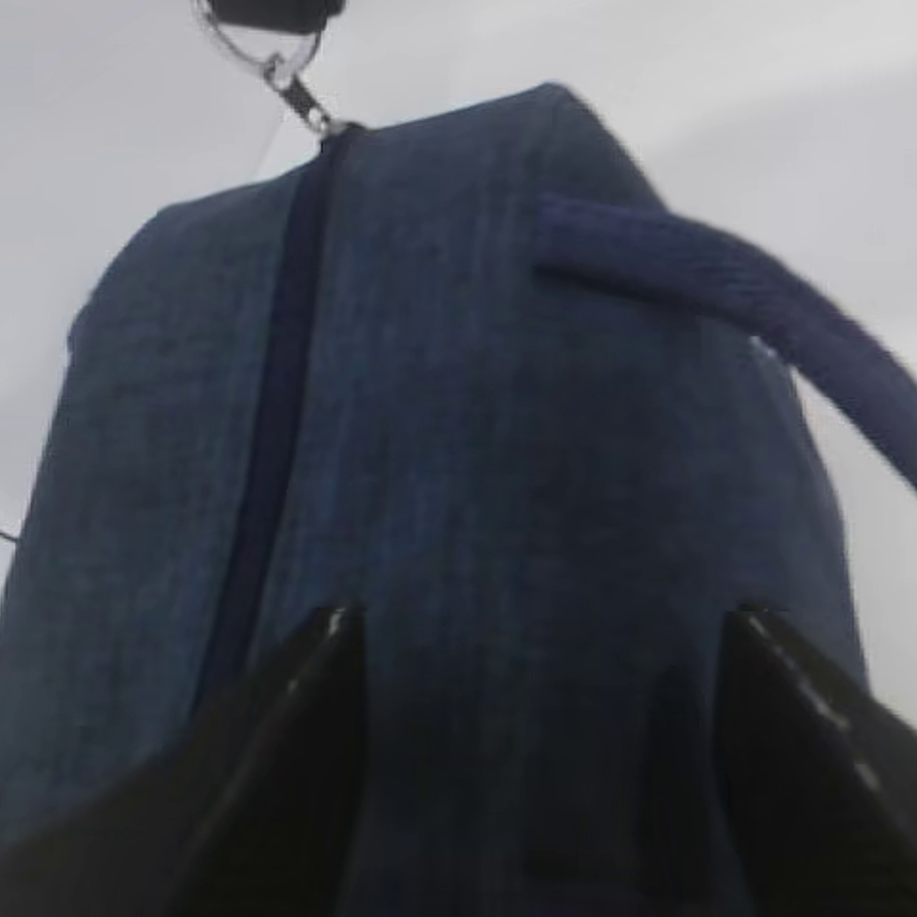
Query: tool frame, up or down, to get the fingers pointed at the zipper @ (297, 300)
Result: up
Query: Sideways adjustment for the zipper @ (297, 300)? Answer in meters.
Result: 0.039 left
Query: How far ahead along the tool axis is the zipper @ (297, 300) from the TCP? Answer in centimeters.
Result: 4.4
